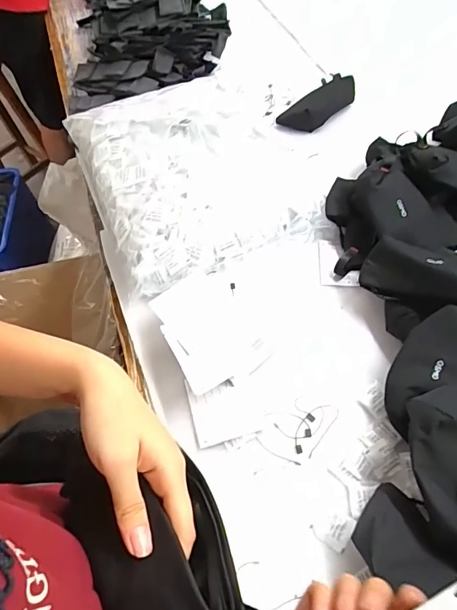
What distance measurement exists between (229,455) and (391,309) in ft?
0.99

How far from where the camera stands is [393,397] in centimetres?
52.9

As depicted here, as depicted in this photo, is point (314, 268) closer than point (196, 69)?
Yes

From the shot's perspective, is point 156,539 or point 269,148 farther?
point 269,148

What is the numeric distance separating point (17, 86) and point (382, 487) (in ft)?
5.41

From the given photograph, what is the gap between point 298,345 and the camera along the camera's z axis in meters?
0.62

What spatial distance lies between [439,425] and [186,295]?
0.35 metres

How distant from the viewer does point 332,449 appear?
0.53 m

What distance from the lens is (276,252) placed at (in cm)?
68.0

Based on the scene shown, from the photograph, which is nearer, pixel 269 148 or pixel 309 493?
pixel 309 493

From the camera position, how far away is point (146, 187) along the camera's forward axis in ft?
2.20

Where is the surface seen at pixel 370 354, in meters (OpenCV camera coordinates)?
(0.205, 0.072, 0.604)

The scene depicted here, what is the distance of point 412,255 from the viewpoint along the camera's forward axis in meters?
0.58

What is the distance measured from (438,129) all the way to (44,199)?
1080mm

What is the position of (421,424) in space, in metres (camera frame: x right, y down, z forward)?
(0.210, 0.130, 0.457)

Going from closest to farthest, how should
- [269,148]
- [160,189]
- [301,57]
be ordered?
1. [160,189]
2. [269,148]
3. [301,57]

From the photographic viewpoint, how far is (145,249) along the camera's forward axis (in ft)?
2.08

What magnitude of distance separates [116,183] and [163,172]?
83 millimetres

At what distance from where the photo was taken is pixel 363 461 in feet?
1.69

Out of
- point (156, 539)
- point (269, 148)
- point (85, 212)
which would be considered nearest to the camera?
point (156, 539)

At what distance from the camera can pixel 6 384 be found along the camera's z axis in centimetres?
30.4

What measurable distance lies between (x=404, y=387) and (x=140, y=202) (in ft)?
1.55

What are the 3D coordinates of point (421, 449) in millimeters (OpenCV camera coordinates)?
(207, 155, 451)
